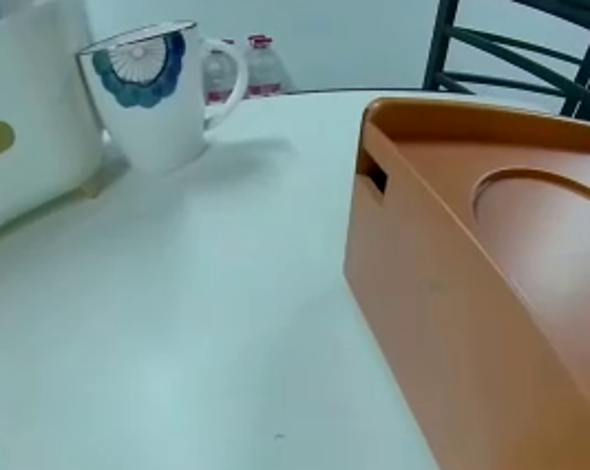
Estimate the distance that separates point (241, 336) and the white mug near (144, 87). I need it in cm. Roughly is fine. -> ~16 cm.
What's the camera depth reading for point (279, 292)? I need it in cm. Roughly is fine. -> ~16 cm.
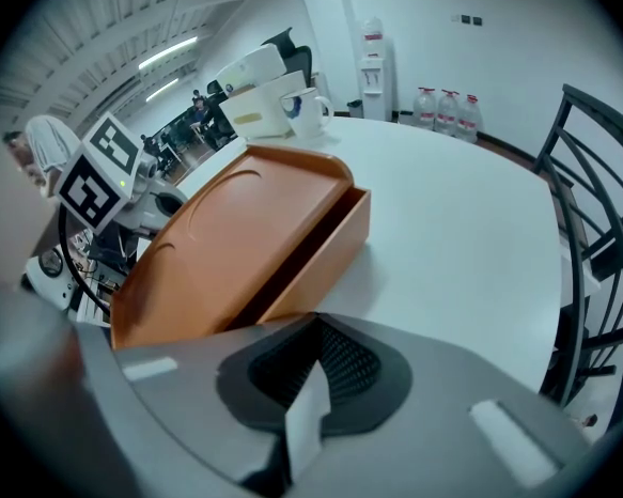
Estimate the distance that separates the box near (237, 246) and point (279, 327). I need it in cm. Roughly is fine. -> ~5 cm.
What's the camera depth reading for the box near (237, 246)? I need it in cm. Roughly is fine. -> ~10 cm.
